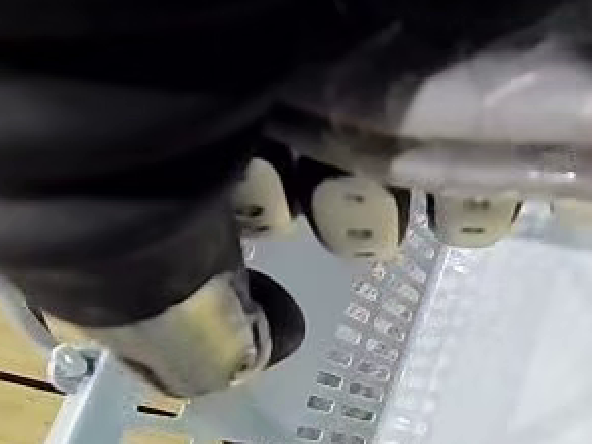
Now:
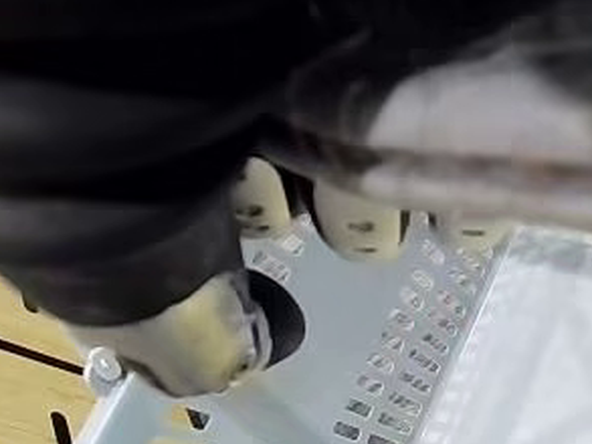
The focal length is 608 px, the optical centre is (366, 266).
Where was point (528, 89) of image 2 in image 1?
moved
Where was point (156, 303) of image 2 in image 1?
on the gripper
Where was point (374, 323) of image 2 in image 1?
hidden
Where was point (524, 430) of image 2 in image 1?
[540, 328]
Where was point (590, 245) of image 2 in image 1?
hidden
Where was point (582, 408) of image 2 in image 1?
out of view
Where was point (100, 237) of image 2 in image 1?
on the gripper
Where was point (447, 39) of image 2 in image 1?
on the gripper
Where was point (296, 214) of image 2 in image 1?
on the gripper
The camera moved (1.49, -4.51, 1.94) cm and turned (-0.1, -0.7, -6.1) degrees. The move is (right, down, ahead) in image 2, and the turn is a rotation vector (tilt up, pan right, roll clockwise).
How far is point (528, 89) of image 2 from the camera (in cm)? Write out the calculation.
Match in image 1: it moved, so can't triangulate
Depth ≈ 5.6 cm
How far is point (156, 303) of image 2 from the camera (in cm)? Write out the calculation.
Match in image 1: it moves with the camera, so can't triangulate
Depth ≈ 8.1 cm
